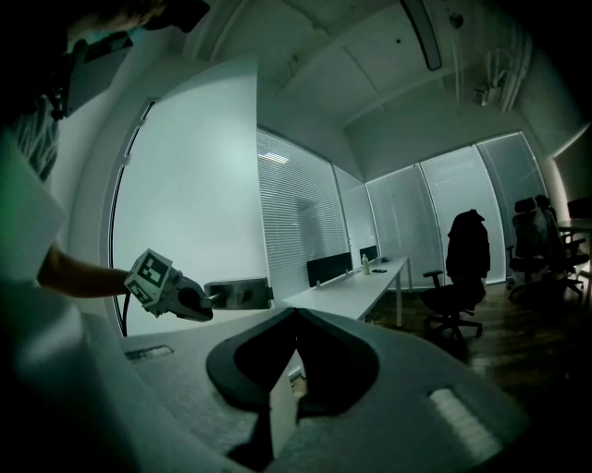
What is the depth value of the spot at pixel <352, 169>? Reply in plain English.
2.2 m, roughly.
What is the depth value of the spot at pixel <412, 212>? Reply in plain English.
1.9 m, roughly.
What is the depth value of the spot at pixel <383, 297>? Reply in plain English.
2.1 m, roughly.
What is the depth value of the spot at pixel <257, 191>? Reply in plain English.
1.0 m, roughly.
